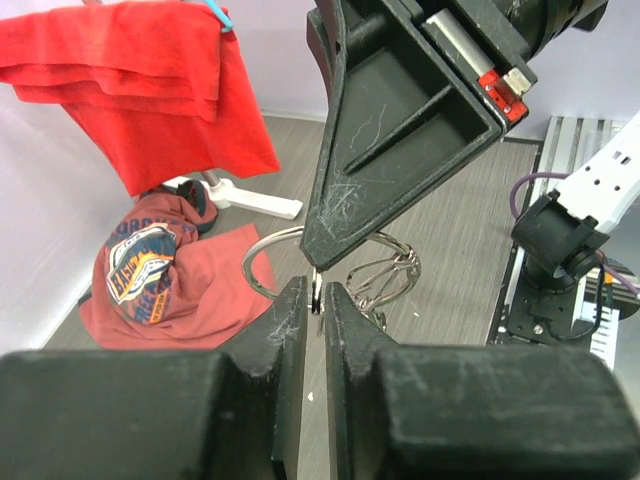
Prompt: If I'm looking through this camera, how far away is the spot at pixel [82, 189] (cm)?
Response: 73.0 cm

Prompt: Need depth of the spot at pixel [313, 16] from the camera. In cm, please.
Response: 17.1 cm

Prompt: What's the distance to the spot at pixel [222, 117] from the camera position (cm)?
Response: 55.9 cm

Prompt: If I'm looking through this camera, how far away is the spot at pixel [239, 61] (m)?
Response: 0.515 m

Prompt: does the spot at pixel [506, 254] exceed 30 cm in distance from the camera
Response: yep

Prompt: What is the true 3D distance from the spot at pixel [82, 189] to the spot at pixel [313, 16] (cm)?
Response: 71.4 cm

